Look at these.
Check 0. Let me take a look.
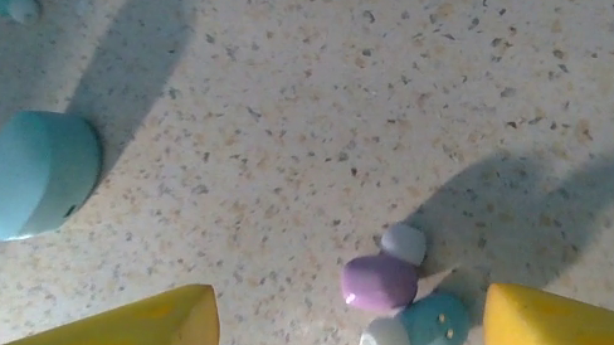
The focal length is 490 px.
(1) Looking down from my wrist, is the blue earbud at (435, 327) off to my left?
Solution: no
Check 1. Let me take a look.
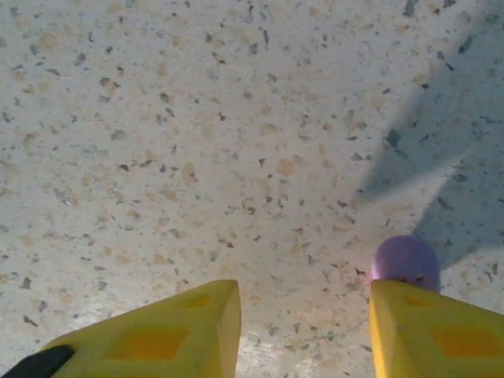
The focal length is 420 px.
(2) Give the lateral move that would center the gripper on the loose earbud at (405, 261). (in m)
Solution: From here, 0.024 m right.
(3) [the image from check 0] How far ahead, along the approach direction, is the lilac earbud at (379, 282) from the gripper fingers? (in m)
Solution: 0.027 m from the fingertips.
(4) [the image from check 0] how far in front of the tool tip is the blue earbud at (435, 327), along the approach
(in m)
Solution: 0.017 m along the approach axis.
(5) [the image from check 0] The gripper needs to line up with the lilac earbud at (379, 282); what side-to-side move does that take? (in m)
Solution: 0.008 m right to line up with the lilac earbud at (379, 282).
